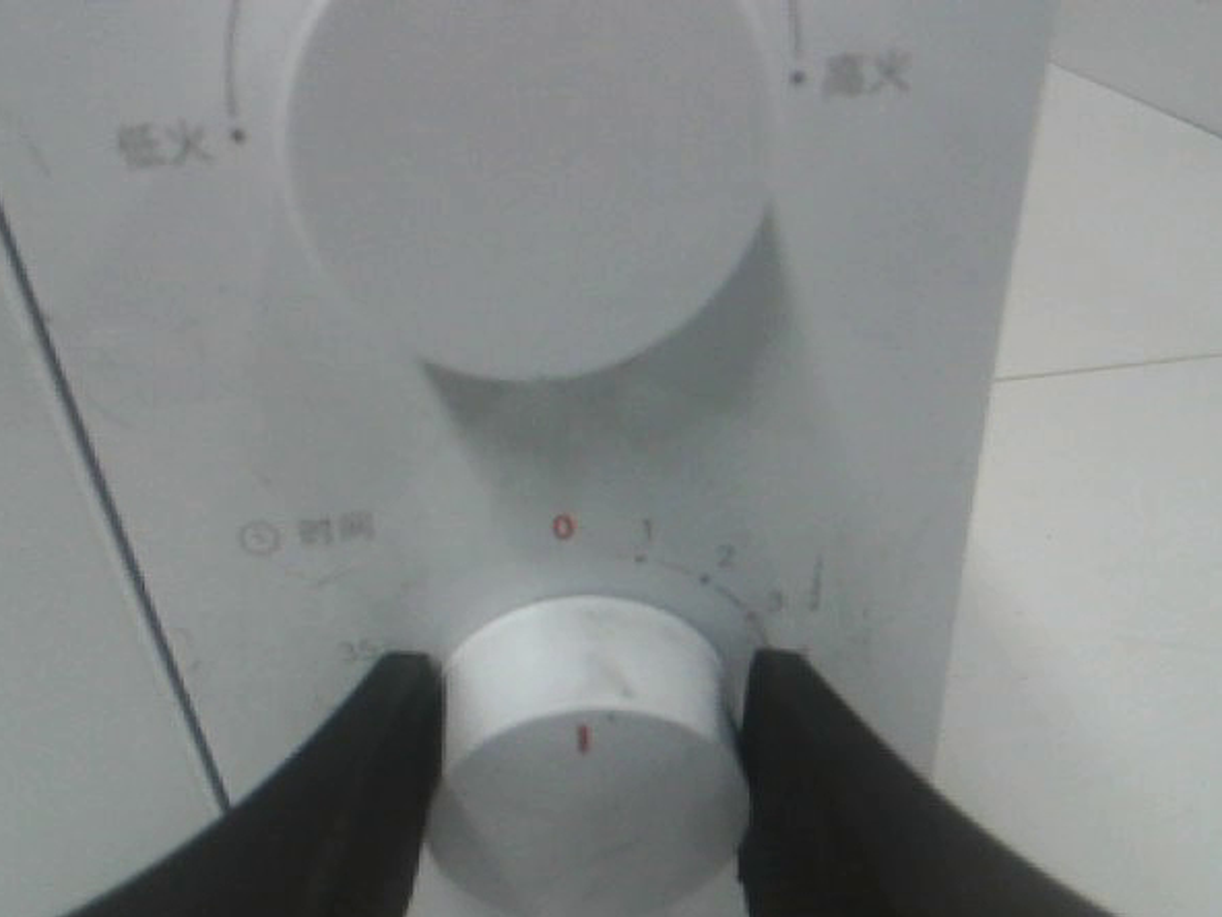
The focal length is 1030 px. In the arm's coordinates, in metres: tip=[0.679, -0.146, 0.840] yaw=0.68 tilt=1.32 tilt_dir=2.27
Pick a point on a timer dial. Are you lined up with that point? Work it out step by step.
Timer dial: pixel (579, 678)
Going straight down, the gripper lands at: (582, 724)
Offset right in the picture ≈ 0.001 m
Offset up in the picture ≈ -0.006 m (measured in the arm's xy plane; from this camera angle, the point appears above the landing spot)
Picture right, in the arm's axes = (cos(yaw), sin(yaw)) = (cos(0.68), sin(0.68)) = (0.778, 0.629)
Picture up, in the arm's axes = (-sin(yaw), cos(yaw)) = (-0.629, 0.778)
Move = offset right · picture right + offset up · picture up = 0.001 · (0.778, 0.629) + (-0.006) · (-0.629, 0.778) = (0.005, -0.004) m
Goal = tip + move = (0.679, -0.146) + (0.005, -0.004) = (0.684, -0.150) m
Distance to move = √(0.005² + (-0.004)²) = 0.006 m
Lined up (within 0.02 m)? 0.006 < 0.02, so yes
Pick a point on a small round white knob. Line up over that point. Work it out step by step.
Small round white knob: pixel (579, 754)
Going straight down, the gripper lands at: (582, 724)
Offset right in the picture ≈ 0.000 m
Offset up in the picture ≈ -0.010 m
Picture right, in the arm's axes = (cos(yaw), sin(yaw)) = (cos(0.68), sin(0.68)) = (0.778, 0.629)
Picture up, in the arm's axes = (-sin(yaw), cos(yaw)) = (-0.629, 0.778)
Move = offset right · picture right + offset up · picture up = 0.000 · (0.778, 0.629) + (-0.010) · (-0.629, 0.778) = (0.006, -0.008) m
Goal = tip + move = (0.679, -0.146) + (0.006, -0.008) = (0.685, -0.154) m
Distance to move = √(0.006² + (-0.008)²) = 0.010 m
Lined up to begin with (within 0.02 m)? 0.010 < 0.02, so yes
